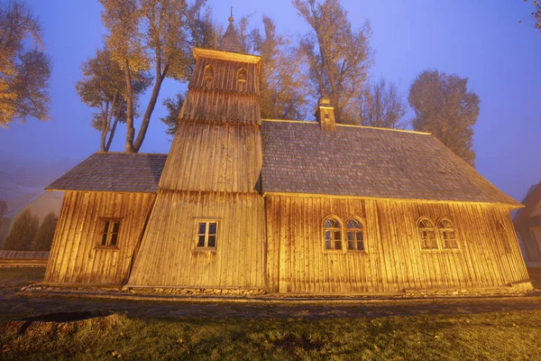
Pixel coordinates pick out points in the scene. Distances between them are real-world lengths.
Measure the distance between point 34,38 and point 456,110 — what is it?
40.3 m

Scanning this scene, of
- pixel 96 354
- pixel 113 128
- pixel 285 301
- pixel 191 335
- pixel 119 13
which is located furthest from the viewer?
pixel 113 128

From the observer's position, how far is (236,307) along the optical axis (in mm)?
8664

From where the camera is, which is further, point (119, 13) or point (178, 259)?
point (119, 13)

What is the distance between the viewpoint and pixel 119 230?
11.3 m

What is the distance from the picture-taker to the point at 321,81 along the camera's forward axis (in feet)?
83.1

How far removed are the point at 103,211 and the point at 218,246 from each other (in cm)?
559

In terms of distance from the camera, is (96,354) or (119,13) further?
(119,13)

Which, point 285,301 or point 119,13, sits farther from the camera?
point 119,13

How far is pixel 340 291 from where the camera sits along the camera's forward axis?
1073 cm

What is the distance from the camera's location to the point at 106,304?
8.56 m

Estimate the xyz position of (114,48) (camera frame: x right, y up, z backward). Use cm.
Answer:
(-1142, 970, -1877)

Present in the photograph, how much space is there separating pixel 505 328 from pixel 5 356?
11102 mm

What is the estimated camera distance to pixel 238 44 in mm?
16516

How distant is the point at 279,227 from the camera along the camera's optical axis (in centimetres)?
1130

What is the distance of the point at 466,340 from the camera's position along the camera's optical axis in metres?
5.96

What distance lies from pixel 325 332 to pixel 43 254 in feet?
73.6

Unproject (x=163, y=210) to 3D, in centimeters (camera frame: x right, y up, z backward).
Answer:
(-467, -132, -1117)

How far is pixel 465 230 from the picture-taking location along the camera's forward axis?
41.6 ft

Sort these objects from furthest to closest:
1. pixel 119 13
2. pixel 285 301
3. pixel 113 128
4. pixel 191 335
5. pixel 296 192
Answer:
pixel 113 128 > pixel 119 13 > pixel 296 192 > pixel 285 301 > pixel 191 335

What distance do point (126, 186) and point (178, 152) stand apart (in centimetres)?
277

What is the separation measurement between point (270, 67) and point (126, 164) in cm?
1569

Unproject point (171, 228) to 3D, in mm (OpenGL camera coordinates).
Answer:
(-4198, -2051, -10867)
